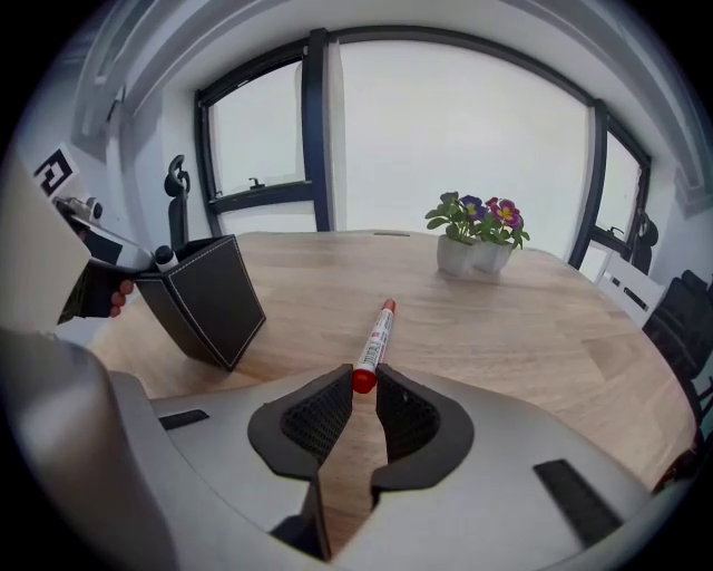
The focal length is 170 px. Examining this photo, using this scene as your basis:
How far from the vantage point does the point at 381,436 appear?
0.10 m

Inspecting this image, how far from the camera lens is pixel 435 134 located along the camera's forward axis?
611 mm

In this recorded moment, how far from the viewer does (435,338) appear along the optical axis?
0.18m

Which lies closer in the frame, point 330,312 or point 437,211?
point 330,312

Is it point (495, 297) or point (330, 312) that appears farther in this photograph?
point (495, 297)

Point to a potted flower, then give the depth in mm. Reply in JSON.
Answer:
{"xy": [474, 239], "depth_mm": 247}

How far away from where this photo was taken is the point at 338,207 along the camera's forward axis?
88.7cm

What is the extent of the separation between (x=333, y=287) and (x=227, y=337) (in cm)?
16.9

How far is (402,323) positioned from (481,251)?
23.5 centimetres

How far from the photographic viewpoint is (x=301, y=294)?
10.02 inches

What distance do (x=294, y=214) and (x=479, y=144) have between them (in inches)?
41.78

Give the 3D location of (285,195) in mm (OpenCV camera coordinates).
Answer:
(-445, -491, 819)

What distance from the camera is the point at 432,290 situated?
26.3 cm

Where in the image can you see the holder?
(205, 298)

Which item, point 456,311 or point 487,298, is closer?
point 456,311

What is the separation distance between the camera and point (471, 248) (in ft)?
0.84

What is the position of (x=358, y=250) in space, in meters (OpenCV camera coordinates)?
(-0.019, -0.085, 0.419)

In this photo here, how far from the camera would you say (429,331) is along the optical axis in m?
0.19

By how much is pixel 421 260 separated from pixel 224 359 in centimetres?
38.0
